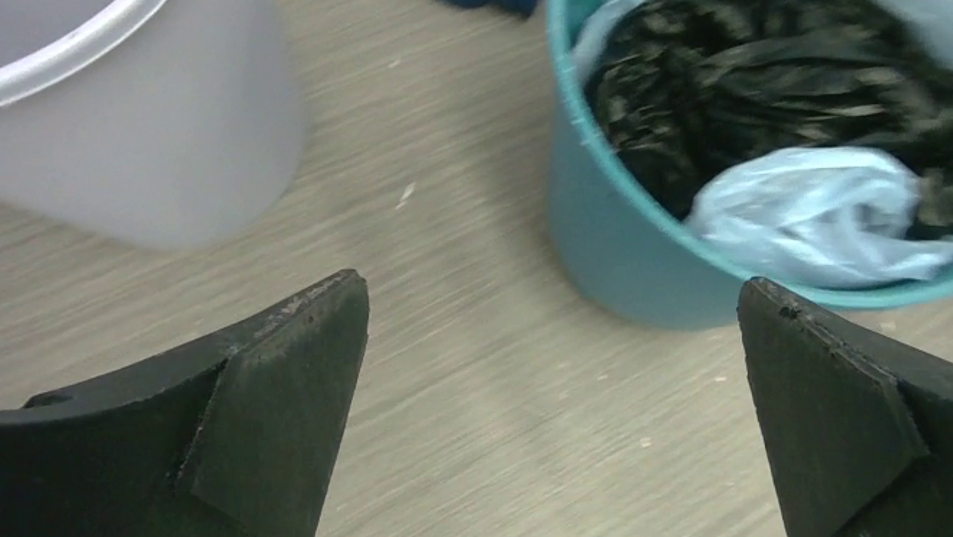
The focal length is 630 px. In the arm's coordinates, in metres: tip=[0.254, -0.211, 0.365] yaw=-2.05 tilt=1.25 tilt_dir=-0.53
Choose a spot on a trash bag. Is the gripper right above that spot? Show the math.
Trash bag: pixel (807, 212)
Spot straight below the gripper: (493, 407)
Offset right in the picture ≈ 0.118 m
Offset up in the picture ≈ 0.060 m
Picture right, in the arm's axes = (cos(yaw), sin(yaw)) = (cos(-2.05), sin(-2.05)) = (-0.461, -0.887)
Picture up, in the arm's axes = (-sin(yaw), cos(yaw)) = (0.887, -0.461)
Move = offset right × picture right + offset up × picture up = 0.118 × (-0.461, -0.887) + 0.060 × (0.887, -0.461) = (-0.001, -0.132) m
Target = tip + move = (0.254, -0.211) + (-0.001, -0.132) = (0.253, -0.343) m
Distance to move = √((-0.001)² + (-0.132)²) = 0.132 m
Lined up (within 0.02 m)? 0.132 ≥ 0.02, so no
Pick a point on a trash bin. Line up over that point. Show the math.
Trash bin: pixel (130, 116)
Spot straight below the gripper: (493, 407)
Offset right in the picture ≈ -0.182 m
Offset up in the picture ≈ 0.112 m
Picture right, in the arm's axes = (cos(yaw), sin(yaw)) = (cos(-2.05), sin(-2.05)) = (-0.461, -0.887)
Picture up, in the arm's axes = (-sin(yaw), cos(yaw)) = (0.887, -0.461)
Move = offset right × picture right + offset up × picture up = -0.182 × (-0.461, -0.887) + 0.112 × (0.887, -0.461) = (0.183, 0.110) m
Target = tip + move = (0.254, -0.211) + (0.183, 0.110) = (0.437, -0.101) m
Distance to move = √(0.183² + 0.110²) = 0.214 m
Already lined up (within 0.02 m)? 0.214 ≥ 0.02, so no
